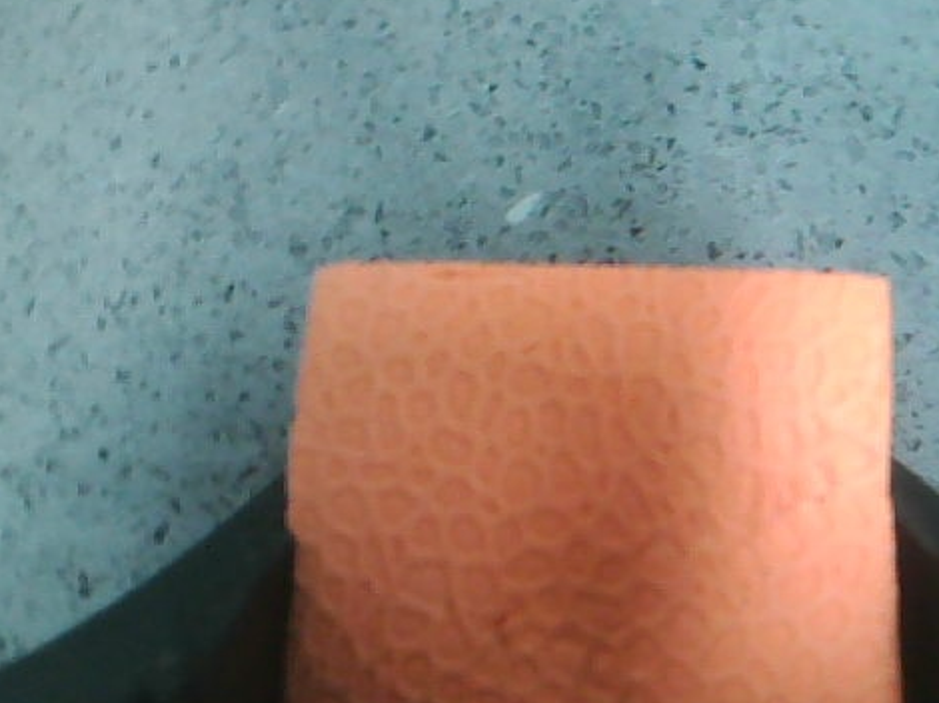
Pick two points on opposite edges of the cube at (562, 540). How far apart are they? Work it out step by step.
Real span ~ 5.6 cm
Endpoints: (294, 540), (896, 540)
Span in the image = 896 - 294 = 602 px
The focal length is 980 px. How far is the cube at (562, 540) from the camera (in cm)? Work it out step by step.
Depth = focal length * real span / span in the image = 980 * 5.6 / 602 = 9.1 cm
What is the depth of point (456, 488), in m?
0.092
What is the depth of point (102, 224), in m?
0.175
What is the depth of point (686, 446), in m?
0.092
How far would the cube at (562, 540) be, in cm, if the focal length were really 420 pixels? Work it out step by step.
Depth = focal length * real span / span in the image = 420 * 5.6 / 602 = 3.9 cm
